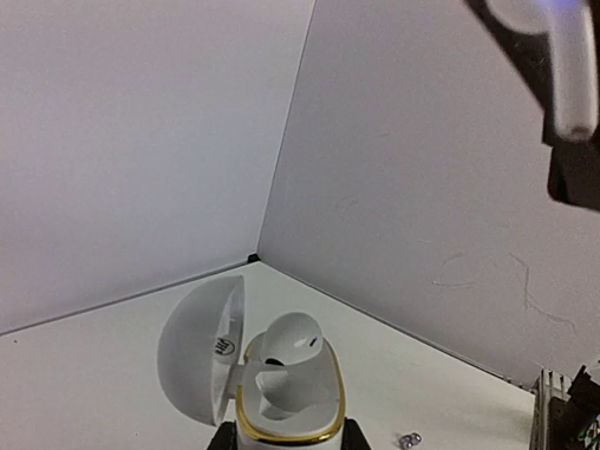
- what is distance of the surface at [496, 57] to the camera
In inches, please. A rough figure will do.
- Measured from the camera, the surface at [496, 57] is 27 inches away.
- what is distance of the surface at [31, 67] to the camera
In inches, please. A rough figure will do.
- Measured from the camera, the surface at [31, 67] is 16 inches away.
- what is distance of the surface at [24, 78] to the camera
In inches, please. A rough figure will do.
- Measured from the camera, the surface at [24, 78] is 16 inches away.
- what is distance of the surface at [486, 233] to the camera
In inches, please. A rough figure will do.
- Measured from the camera, the surface at [486, 233] is 29 inches away.
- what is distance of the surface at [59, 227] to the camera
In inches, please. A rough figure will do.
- Measured from the camera, the surface at [59, 227] is 21 inches away.
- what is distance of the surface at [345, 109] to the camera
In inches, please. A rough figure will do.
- Measured from the camera, the surface at [345, 109] is 34 inches away.
